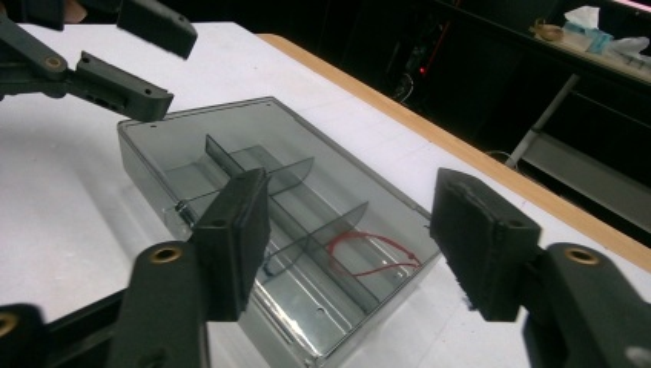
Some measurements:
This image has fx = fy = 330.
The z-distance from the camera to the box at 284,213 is 23 cm.
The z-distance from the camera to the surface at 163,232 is 21 cm.
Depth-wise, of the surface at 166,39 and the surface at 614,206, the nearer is the surface at 166,39.
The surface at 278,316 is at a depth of 14 cm.
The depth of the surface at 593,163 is 135 cm.
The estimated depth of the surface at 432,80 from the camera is 194 cm.
